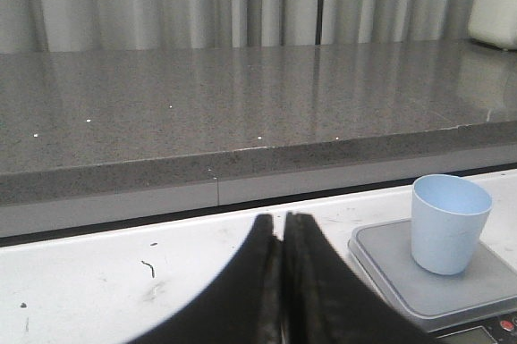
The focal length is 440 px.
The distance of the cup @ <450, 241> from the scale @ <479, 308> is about 68 millimetres.
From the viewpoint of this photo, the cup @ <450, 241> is 426 millimetres away.
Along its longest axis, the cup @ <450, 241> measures 102 millimetres.
